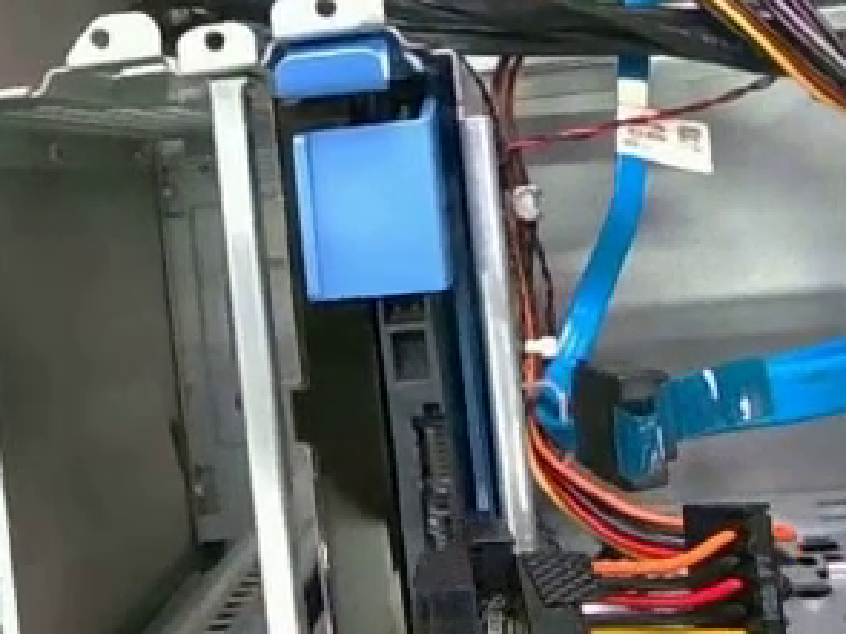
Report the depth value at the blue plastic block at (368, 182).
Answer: It's 17.5 centimetres away.
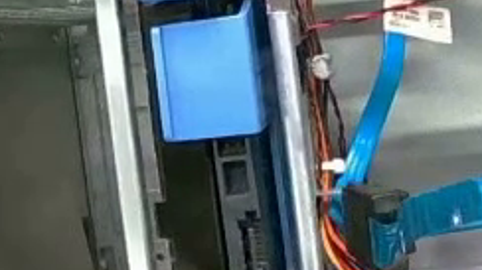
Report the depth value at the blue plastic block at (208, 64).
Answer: It's 17.3 centimetres away.
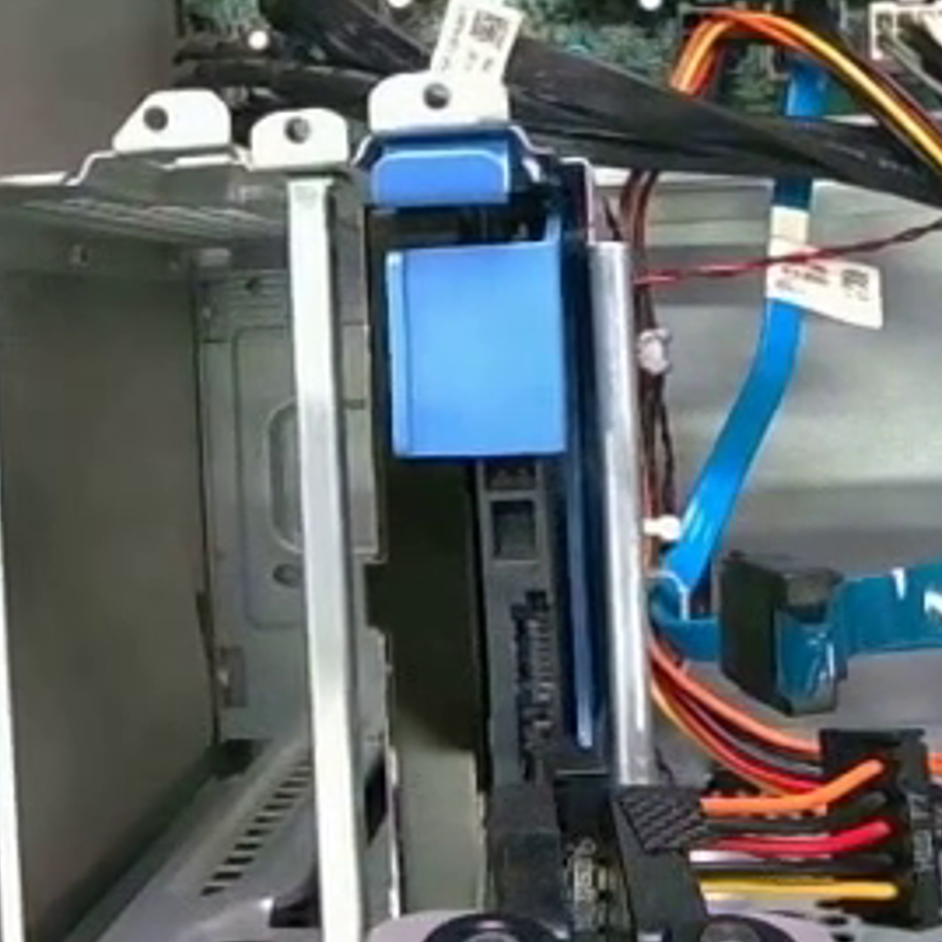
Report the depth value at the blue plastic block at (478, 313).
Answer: It's 17.4 centimetres away.
